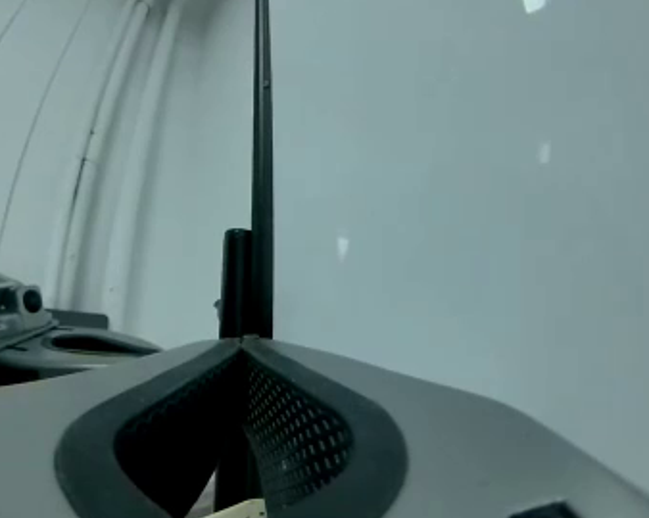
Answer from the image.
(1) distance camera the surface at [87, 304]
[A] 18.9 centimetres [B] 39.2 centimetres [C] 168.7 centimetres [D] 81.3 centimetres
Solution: D
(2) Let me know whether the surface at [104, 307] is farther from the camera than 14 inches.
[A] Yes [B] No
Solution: A
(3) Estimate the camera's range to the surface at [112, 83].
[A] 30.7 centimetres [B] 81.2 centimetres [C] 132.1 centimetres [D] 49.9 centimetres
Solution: B
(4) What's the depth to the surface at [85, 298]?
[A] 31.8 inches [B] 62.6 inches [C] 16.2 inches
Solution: A
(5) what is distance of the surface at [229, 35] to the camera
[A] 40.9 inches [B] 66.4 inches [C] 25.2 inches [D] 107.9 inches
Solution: A
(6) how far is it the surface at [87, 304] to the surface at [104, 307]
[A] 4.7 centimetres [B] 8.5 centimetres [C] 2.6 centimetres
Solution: B
